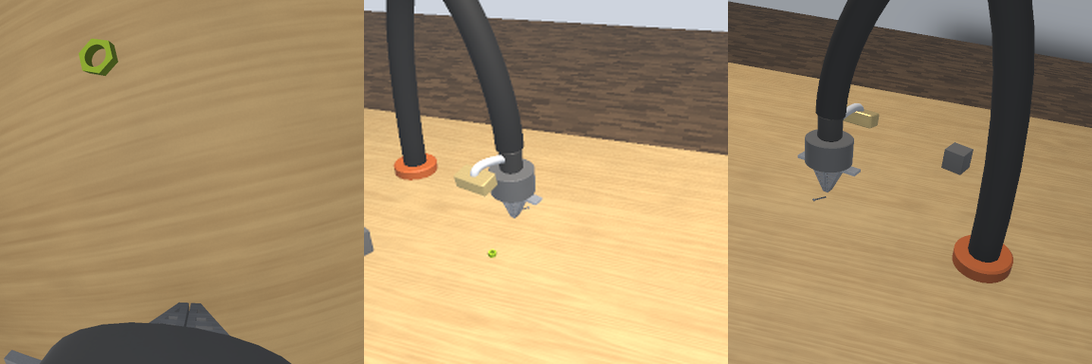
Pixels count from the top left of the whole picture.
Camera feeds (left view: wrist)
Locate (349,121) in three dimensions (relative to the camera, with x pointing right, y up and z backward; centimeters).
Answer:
(6.6, 2.4, -9.4)

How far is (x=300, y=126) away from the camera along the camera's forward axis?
9.7cm

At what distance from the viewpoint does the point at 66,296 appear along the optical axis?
12.4cm

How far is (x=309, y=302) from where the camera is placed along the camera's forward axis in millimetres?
111

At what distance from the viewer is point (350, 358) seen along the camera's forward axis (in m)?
0.117

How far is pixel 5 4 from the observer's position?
99 millimetres

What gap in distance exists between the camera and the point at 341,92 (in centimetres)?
9.2

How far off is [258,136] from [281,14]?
0.164ft

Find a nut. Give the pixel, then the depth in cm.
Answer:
(92, 51), 9.7 cm

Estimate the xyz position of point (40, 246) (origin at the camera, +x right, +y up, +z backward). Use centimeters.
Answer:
(-6.9, -3.1, -12.0)

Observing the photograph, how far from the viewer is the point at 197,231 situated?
0.359 feet

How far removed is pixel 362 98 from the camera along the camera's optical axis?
0.300 feet
